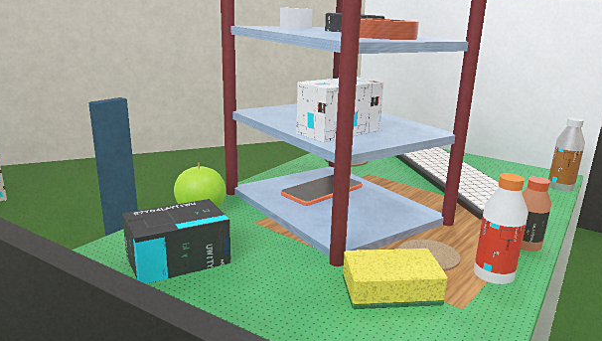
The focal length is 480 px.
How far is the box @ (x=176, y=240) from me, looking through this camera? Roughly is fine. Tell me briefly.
About 61 centimeters.
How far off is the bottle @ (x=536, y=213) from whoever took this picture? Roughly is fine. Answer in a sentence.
The depth is 69 centimeters.
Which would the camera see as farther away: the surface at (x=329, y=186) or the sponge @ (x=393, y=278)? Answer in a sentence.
The surface at (x=329, y=186) is the farther one.
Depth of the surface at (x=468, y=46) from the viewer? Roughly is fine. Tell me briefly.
70 centimeters.
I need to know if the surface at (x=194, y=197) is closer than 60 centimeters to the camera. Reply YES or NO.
NO.
